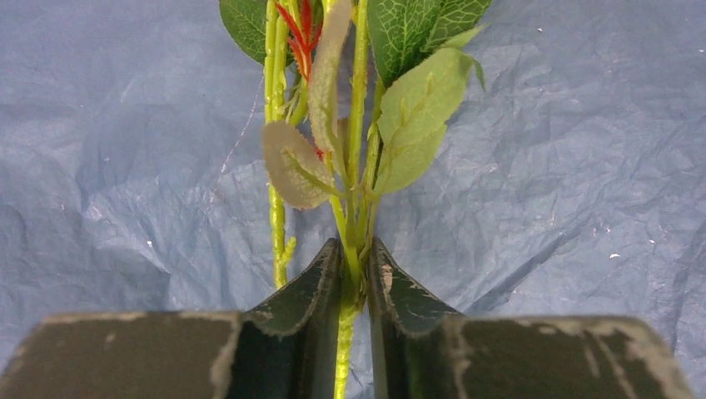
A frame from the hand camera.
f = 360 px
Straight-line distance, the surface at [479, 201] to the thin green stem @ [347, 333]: 7.3 cm.
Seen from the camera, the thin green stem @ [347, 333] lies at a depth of 14.1 cm.
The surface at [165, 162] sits 15.3 cm from the camera.
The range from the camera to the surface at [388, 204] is 14.5 cm.
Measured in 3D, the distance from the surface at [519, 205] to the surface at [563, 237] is 2.1 cm.
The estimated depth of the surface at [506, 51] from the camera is 12.7 cm.
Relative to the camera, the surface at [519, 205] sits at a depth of 13.8 cm.
